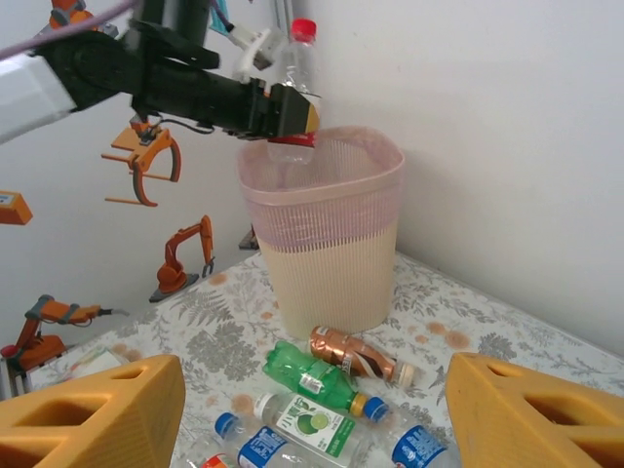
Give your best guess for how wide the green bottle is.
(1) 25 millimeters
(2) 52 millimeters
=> 2
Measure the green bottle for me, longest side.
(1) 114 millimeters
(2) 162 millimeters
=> 2
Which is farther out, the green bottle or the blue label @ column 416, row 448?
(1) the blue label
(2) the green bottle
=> 2
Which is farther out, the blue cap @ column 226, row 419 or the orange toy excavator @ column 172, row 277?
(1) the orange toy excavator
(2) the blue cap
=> 1
